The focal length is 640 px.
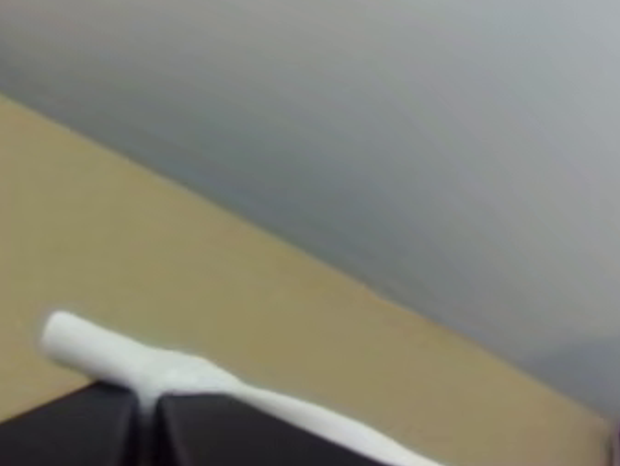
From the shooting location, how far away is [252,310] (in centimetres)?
49.2

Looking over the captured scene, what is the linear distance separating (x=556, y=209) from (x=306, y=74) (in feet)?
1.133

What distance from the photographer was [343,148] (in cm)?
67.7

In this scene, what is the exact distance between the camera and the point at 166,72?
2.027ft

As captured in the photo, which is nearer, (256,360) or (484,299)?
(256,360)

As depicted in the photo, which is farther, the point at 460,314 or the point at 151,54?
the point at 460,314

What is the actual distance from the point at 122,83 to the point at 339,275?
0.960 feet

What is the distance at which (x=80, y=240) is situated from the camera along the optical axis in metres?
0.429

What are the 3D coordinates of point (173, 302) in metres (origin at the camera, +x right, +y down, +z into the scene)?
(-0.097, 0.050, 0.446)

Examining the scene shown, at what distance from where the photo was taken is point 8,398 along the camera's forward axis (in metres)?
0.309

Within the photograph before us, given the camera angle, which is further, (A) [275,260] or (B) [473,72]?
(B) [473,72]

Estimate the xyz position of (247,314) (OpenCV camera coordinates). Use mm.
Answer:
(-47, 62, 486)

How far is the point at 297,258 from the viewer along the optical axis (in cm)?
58.3

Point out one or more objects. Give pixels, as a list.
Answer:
- t-shirt (319,420)

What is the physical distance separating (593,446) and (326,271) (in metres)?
0.423

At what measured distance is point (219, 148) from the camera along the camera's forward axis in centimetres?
67.0

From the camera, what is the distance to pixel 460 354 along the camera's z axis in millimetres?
647

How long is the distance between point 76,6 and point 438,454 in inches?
21.12
